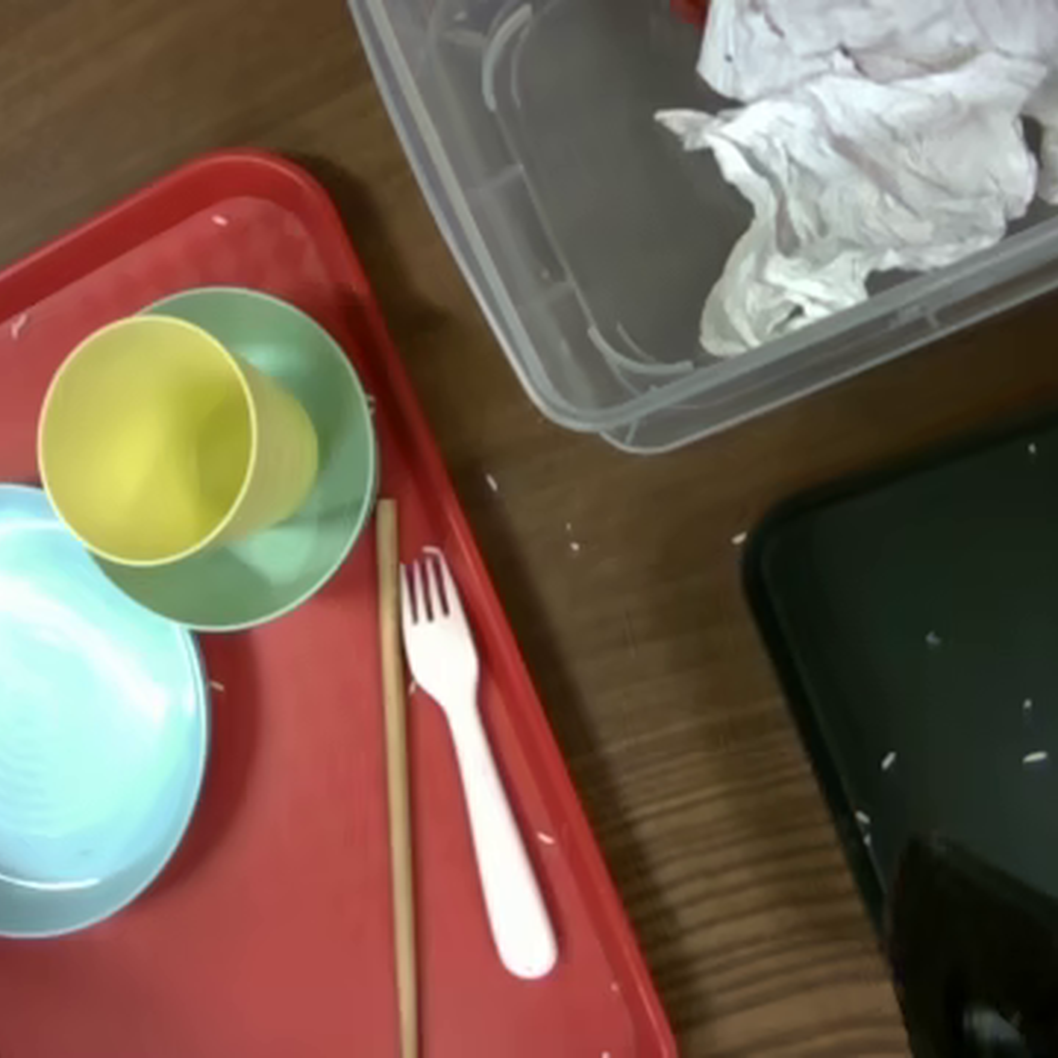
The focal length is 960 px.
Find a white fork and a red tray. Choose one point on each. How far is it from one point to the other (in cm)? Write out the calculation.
White fork: pixel (445, 662), depth ≈ 35.2 cm
Red tray: pixel (236, 968), depth ≈ 38.4 cm
Difference in the image plane ≈ 15.3 cm
Depth difference = 38.4 - 35.2 = 3.2 cm
Total distance = √(difference in the image plane² + depth difference²) = √(15.3² + 3.2²) = 15.6 cm
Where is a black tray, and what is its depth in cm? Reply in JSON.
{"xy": [921, 571], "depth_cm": 32.1}
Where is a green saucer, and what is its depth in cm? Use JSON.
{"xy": [242, 583], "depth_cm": 33.9}
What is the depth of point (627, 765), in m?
0.347
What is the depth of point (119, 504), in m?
0.322
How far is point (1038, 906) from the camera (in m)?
0.075
